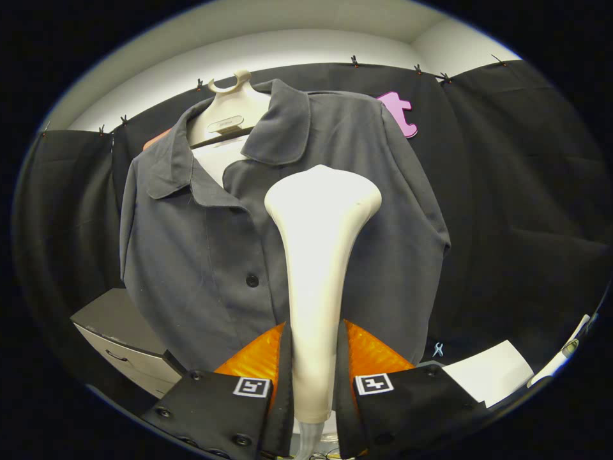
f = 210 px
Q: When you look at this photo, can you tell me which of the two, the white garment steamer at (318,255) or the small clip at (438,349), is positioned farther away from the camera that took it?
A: the small clip
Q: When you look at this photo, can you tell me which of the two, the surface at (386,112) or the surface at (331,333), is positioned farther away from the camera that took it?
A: the surface at (386,112)
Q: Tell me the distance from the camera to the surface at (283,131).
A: 20.6 cm
